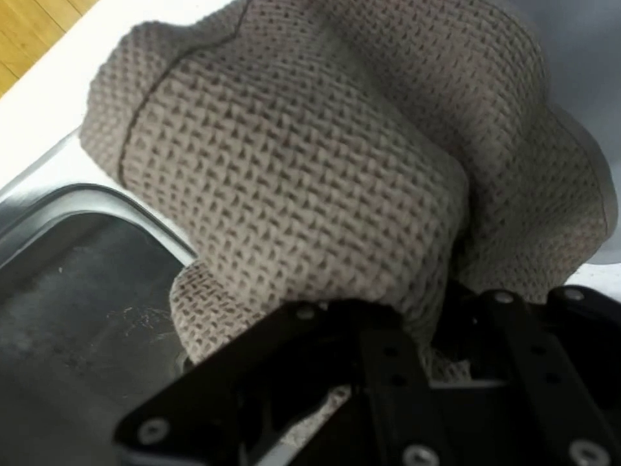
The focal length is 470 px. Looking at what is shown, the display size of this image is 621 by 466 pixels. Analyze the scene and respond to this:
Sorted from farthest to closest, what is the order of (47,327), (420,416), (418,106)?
(47,327)
(418,106)
(420,416)

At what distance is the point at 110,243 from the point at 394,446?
0.487m

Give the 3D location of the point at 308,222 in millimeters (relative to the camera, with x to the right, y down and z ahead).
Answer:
(-1, -3, 123)

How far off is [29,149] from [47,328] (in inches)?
13.05

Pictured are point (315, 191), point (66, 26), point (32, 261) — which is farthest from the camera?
point (66, 26)

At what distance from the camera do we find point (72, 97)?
29.7 cm

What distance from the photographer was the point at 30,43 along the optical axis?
110.1cm

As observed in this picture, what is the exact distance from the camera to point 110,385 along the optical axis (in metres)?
0.624

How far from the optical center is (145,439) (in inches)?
3.24

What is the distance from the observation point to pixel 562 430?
0.076 meters

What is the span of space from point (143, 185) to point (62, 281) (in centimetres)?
46.4

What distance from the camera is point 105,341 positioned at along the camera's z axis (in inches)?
22.97

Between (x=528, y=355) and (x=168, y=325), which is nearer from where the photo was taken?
(x=528, y=355)

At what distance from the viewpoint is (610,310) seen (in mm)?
118

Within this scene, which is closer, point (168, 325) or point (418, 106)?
point (418, 106)

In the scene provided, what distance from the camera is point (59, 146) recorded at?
312 millimetres

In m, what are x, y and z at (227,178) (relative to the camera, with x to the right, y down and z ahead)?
(-0.023, -0.015, 0.127)

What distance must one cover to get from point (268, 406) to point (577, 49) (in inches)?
10.47

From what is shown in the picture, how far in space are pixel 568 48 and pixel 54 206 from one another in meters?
0.347

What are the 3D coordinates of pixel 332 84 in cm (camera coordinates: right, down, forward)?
(0.6, -4.2, 13.4)

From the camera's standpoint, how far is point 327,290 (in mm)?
125

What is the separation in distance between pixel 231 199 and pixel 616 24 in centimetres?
25.1

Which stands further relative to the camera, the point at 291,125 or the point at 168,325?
the point at 168,325
